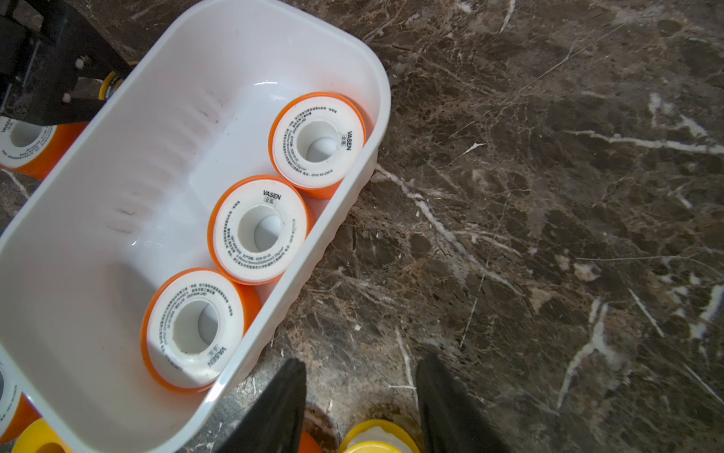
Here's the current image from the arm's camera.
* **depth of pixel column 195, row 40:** 18.0 cm
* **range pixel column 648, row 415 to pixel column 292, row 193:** 25.6 cm
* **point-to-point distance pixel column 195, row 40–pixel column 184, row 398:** 22.2 cm
